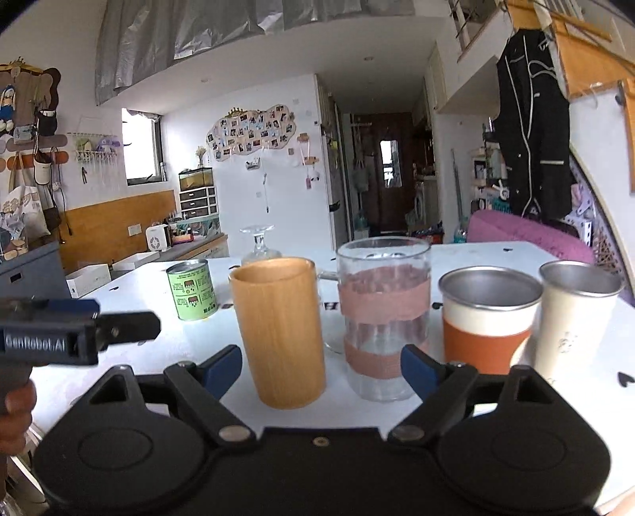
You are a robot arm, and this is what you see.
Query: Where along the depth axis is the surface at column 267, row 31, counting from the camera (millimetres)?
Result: 1333 millimetres
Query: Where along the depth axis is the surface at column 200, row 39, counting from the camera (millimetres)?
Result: 1336 millimetres
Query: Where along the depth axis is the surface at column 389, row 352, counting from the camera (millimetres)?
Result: 209 millimetres
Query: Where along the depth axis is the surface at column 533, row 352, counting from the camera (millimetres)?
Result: 242 millimetres
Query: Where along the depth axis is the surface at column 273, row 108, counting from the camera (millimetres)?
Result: 2386 millimetres
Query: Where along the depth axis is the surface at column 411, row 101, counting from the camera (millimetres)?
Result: 3266 millimetres
